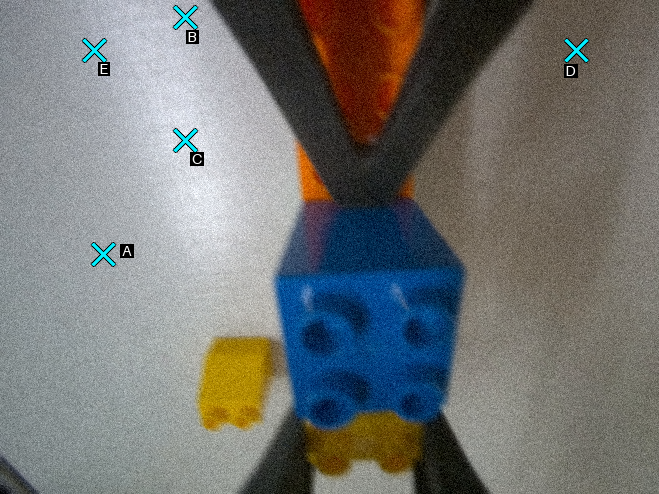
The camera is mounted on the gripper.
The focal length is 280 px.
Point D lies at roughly 4.5in from the camera.
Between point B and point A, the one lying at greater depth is point A.
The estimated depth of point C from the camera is 5.1in.
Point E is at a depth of 4.6in.
